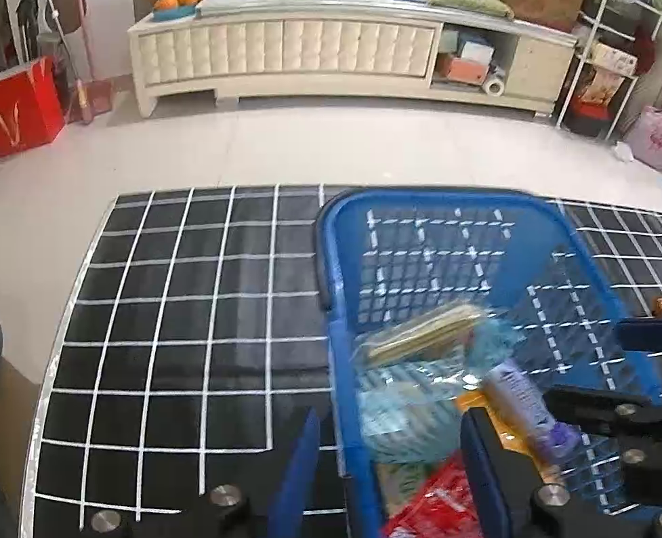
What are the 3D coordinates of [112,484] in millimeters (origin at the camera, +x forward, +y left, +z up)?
(249, 170, -153)

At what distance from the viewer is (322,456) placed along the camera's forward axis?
275mm

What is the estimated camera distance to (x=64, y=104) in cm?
148.8

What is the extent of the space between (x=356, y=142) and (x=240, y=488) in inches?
53.51

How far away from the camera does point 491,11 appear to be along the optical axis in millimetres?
1263

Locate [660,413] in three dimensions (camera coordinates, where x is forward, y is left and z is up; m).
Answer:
(0.103, -0.113, -0.048)

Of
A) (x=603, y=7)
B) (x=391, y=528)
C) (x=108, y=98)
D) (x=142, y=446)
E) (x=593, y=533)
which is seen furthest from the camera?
(x=108, y=98)

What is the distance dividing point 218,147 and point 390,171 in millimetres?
576

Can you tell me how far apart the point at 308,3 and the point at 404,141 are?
61.2cm

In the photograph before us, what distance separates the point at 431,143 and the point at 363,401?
1275 mm

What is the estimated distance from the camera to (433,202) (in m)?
0.268

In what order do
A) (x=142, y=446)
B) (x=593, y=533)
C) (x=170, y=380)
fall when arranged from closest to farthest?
(x=593, y=533), (x=142, y=446), (x=170, y=380)

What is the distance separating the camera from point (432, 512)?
0.216 metres

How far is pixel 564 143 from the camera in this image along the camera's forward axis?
58.21 inches

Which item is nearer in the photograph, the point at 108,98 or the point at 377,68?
the point at 377,68

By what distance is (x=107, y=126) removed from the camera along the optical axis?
4.822 feet

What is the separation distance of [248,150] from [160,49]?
1.869 feet

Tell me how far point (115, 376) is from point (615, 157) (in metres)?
1.924

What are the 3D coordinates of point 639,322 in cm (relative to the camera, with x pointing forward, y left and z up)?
(17.1, -15.9, -2.5)

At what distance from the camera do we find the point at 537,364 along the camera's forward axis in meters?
0.283

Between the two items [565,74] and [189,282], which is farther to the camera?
[565,74]

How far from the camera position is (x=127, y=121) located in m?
1.476

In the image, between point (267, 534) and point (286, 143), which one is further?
point (286, 143)
